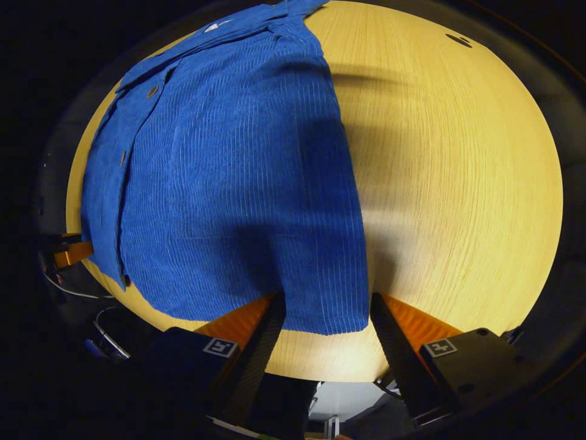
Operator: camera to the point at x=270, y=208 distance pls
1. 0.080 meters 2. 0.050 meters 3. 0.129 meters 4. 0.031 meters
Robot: 3
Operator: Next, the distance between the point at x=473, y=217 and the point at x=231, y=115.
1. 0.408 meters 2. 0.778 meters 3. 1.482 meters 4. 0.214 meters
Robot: 4
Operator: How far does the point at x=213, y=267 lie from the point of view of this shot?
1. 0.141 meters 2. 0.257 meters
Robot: 1
